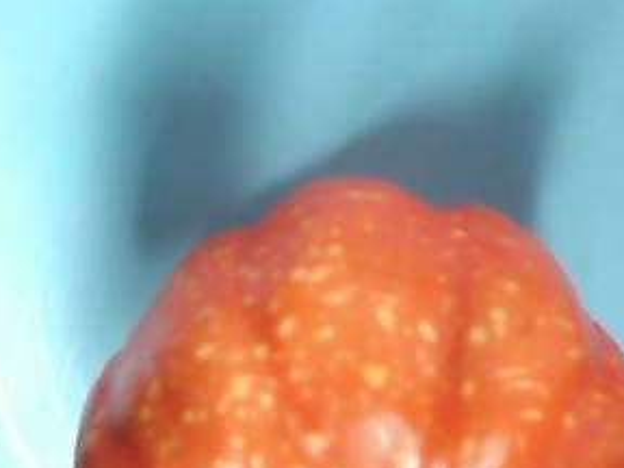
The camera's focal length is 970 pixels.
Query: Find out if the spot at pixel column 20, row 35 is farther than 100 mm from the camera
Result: Yes.
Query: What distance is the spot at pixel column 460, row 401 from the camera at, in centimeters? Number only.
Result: 11.0
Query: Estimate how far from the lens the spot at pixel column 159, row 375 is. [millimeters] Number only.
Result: 117
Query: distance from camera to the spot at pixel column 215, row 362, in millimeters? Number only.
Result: 114
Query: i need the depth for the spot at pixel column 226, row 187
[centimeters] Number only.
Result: 16.1
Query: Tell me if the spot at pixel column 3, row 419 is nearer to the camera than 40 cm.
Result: Yes.
